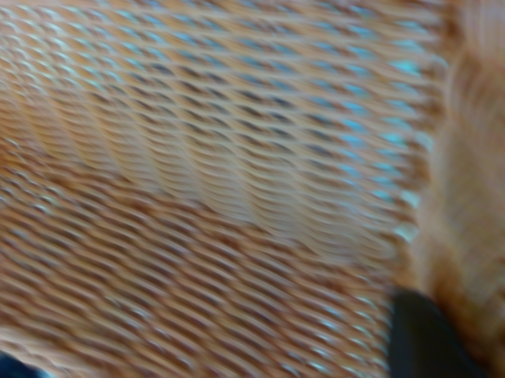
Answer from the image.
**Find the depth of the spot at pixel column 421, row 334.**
9.8 centimetres

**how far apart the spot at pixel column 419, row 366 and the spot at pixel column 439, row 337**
1.0 centimetres

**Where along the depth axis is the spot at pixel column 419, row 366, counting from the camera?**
8.9 centimetres

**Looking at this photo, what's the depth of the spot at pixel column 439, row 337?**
9.6 centimetres

